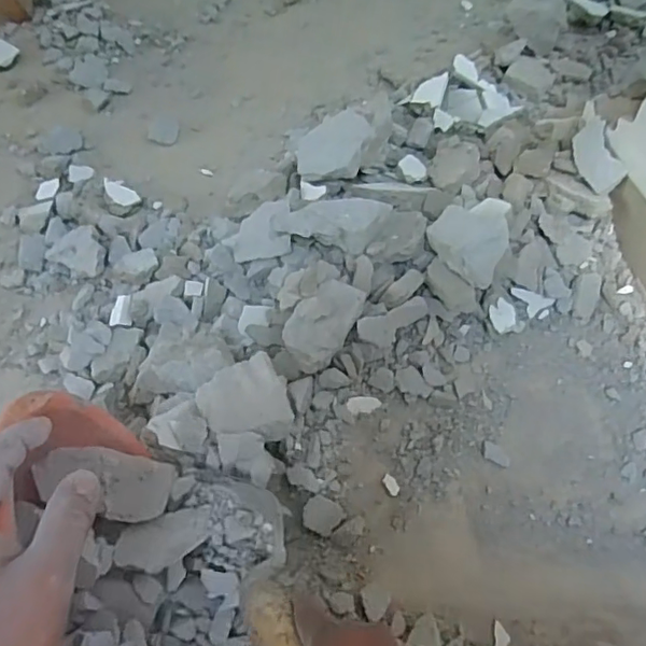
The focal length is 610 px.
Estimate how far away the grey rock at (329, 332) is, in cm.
60.5
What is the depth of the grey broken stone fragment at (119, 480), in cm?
46.1
